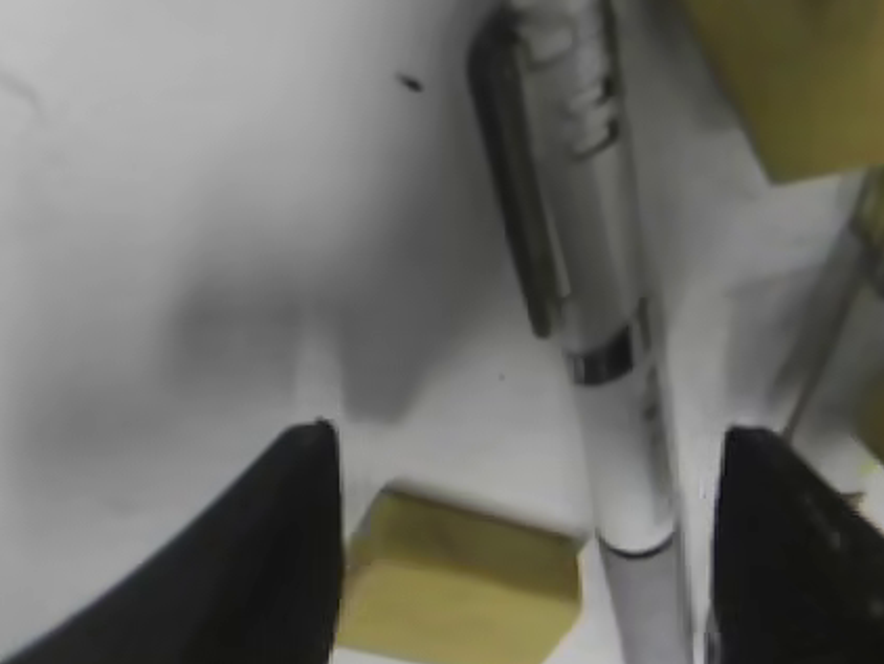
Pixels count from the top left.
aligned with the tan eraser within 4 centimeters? Yes.
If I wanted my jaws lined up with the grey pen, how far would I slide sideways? Right: 0.9 centimeters.
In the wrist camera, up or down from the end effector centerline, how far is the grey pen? Up: 2.0 centimeters.
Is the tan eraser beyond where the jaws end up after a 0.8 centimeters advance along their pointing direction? Yes.
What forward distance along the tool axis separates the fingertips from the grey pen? 1.2 centimeters.
